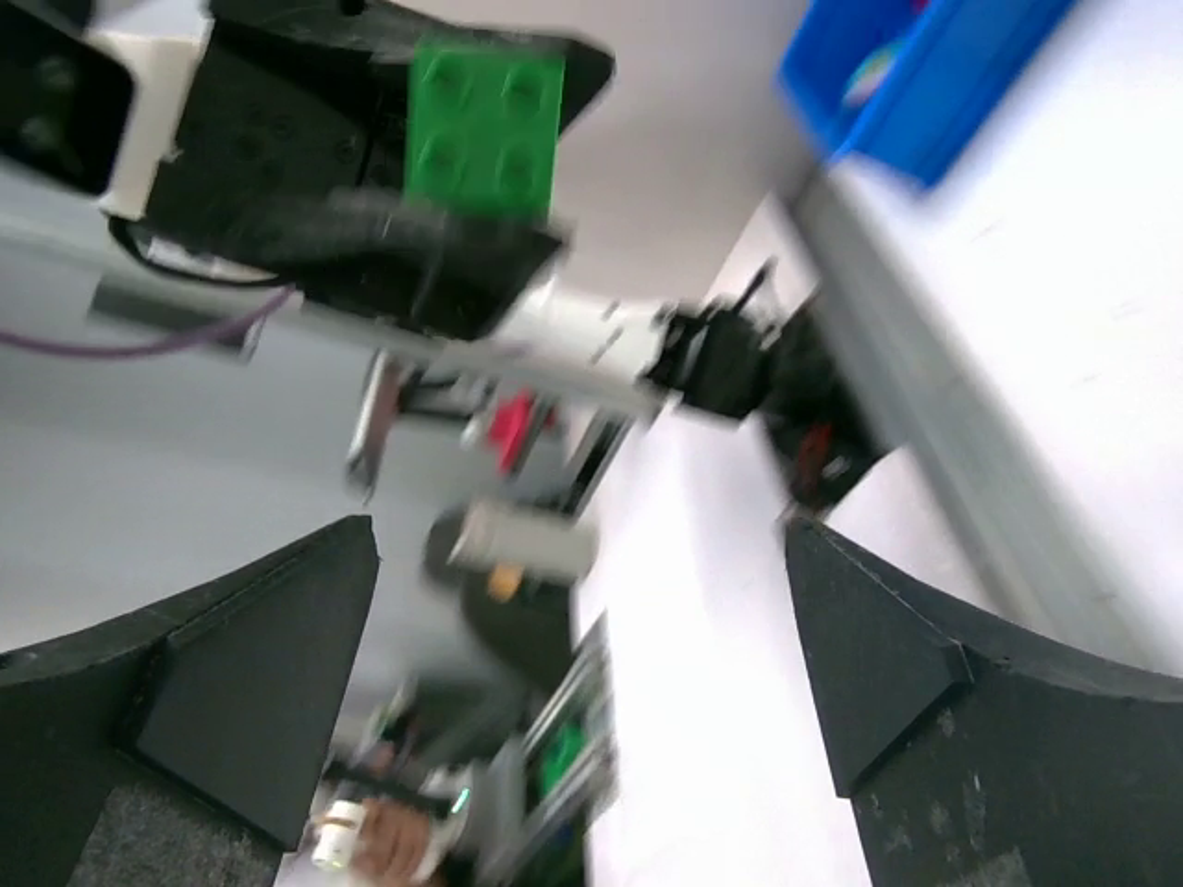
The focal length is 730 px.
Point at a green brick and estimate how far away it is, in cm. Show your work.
Location: (483, 115)
Edge pixels: (475, 212), (488, 48)
Span in pixels = sqrt((488 - 475)**2 + (212 - 48)**2) = 165 px
Real span ~ 3.5 cm
Depth = focal length * real span / span in pixels = 730 * 3.5 / 165 = 15.5 cm
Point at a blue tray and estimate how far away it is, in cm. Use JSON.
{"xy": [963, 47], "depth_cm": 46.9}
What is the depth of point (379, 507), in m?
3.00
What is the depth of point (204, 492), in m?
2.61
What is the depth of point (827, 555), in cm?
12.2
